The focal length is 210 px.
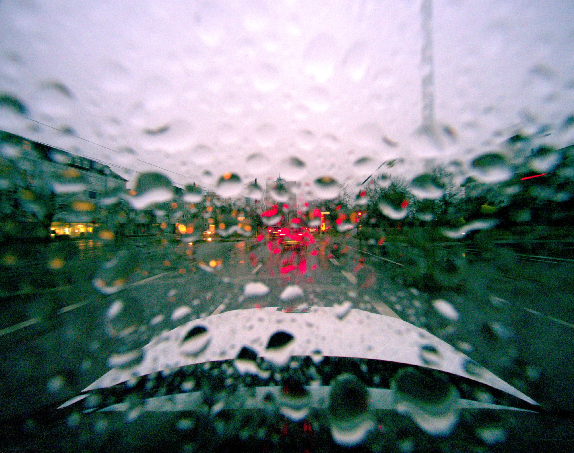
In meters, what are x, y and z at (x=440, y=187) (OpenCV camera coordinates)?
(18.40, -4.56, 26.50)

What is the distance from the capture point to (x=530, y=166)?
5799mm

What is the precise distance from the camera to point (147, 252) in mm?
23103

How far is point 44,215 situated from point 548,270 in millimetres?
58787

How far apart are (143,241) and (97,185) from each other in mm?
37104

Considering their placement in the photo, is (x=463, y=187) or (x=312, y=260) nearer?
(x=312, y=260)

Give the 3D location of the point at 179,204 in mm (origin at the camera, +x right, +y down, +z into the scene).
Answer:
(-36291, -6826, 69747)

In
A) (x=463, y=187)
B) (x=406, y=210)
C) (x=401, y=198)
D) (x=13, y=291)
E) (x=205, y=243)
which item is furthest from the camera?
(x=406, y=210)

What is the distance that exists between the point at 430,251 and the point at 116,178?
216 ft

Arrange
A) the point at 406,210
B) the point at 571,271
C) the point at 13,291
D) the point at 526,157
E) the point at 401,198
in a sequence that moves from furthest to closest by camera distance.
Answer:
the point at 406,210, the point at 401,198, the point at 571,271, the point at 526,157, the point at 13,291

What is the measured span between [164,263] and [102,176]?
40.2 metres

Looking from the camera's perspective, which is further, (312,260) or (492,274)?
(312,260)

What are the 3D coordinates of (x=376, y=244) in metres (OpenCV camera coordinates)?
(7.55, 1.65, 18.96)

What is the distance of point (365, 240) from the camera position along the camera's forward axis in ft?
65.9

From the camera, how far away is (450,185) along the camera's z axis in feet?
82.0

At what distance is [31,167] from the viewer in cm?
3527

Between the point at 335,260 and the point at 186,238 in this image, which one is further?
the point at 186,238

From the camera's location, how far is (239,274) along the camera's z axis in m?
6.94

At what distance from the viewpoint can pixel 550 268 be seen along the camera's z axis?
5.46 m

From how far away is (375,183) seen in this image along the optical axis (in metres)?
43.6

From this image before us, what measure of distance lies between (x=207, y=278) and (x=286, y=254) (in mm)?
6959

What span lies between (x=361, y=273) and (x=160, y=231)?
77.4 feet

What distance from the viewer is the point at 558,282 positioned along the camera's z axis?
5.36 metres
